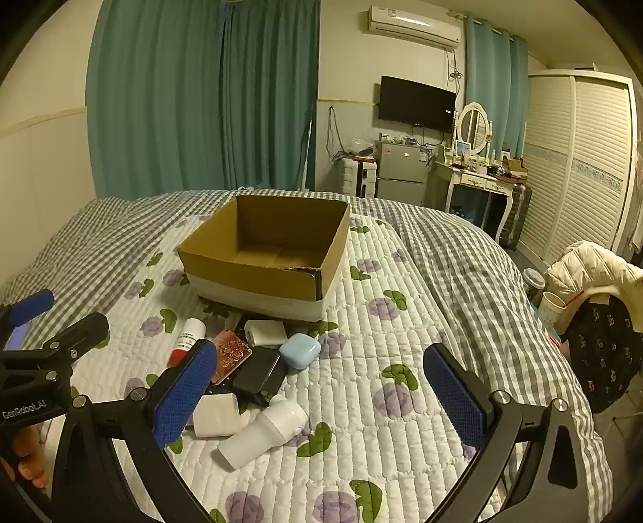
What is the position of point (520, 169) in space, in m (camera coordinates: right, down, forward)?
(1.883, -0.954, 1.642)

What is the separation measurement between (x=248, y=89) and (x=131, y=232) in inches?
84.60

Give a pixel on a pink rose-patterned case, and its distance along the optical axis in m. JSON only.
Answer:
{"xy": [231, 354], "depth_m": 0.286}

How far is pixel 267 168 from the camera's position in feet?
7.420

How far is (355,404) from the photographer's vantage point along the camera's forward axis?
250 mm

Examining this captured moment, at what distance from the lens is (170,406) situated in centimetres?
6.1

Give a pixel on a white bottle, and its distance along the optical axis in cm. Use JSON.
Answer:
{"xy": [265, 433], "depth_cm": 20.4}

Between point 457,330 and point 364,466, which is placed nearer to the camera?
point 364,466

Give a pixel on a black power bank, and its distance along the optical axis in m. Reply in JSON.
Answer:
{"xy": [257, 374], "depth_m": 0.264}

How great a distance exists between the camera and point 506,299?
0.305m

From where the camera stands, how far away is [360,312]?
1.188 feet

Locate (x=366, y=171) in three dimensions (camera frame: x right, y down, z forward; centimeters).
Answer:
(35.0, -76.9, 180.4)

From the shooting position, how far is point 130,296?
0.346m

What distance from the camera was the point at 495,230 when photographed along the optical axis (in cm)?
202.7

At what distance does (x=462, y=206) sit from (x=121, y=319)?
2.569m

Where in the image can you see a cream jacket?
(591, 274)

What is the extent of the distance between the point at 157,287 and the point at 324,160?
6.914 feet

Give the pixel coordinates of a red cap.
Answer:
[177,357]

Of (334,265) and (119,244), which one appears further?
(119,244)

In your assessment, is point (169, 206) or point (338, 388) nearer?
point (338, 388)

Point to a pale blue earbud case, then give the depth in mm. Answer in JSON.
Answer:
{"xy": [299, 350], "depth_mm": 306}

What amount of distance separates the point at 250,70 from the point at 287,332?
2.497m

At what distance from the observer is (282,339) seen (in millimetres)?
331
